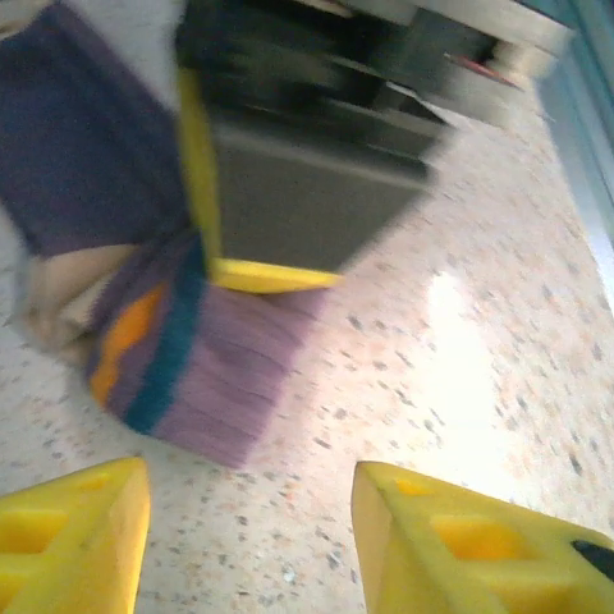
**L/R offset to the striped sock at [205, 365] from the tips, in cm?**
left: 1.3 cm

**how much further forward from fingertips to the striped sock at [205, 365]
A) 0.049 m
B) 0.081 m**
A) 0.049 m

